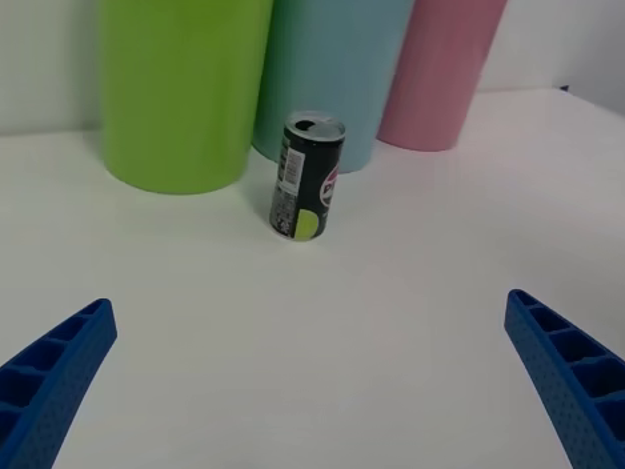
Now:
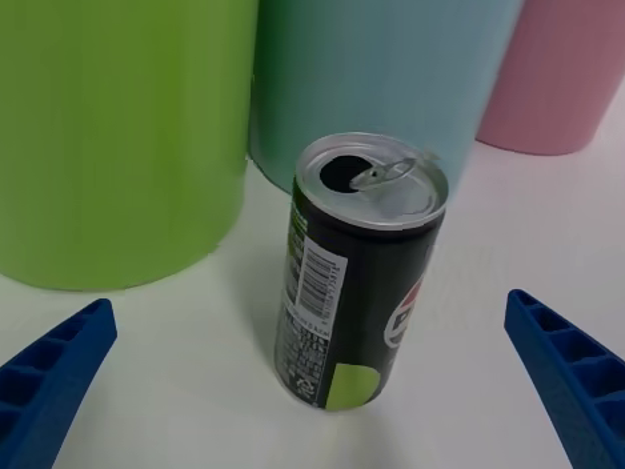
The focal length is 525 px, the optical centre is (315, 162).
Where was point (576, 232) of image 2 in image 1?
[433, 187]
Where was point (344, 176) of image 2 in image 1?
[305, 126]
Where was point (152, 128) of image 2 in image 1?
[219, 109]
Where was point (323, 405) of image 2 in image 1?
[293, 236]
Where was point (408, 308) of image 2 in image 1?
[330, 183]
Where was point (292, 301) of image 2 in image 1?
[281, 181]
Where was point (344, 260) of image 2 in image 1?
[303, 155]
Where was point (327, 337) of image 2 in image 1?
[295, 195]
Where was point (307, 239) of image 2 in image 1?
[289, 148]
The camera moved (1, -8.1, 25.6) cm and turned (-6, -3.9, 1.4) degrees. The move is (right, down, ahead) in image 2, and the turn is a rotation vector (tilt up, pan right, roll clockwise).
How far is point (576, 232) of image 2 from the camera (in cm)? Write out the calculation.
Same point in image 1: (433, 187)
Lens distortion: small
Corrected for the turn = (433, 187) rotated by (6, 3.9, -1.4) degrees = (471, 129)
Parallax in x = 471 - 576 = -105 px
Pixels from centre = 471 - 315 = 156 px
Depth = (focal length * move right - pixels from centre * move ahead) / parallax = (525 * 1 - 156 * 25.6) / (-105) = (525 - 3993.6) / (-105) = -3468.6 / (-105) = 33.0 cm
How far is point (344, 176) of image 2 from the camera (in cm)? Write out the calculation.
Same point in image 1: (305, 126)
Lens distortion: small
Corrected for the turn = (305, 126) rotated by (6, 3.9, -1.4) degrees = (339, 70)
Parallax in y = 70 - 176 = -106 px
Pixels from centre = 70 - 162 = -92 px
Depth = (focal length * move down - pixels from centre * move ahead) / parallax = (525 * (-8.1) - (-92) * 25.6) / (-106) = (-4252.5 - (-2355.2)) / (-106) = -1897.3 / (-106) = 17.9 cm
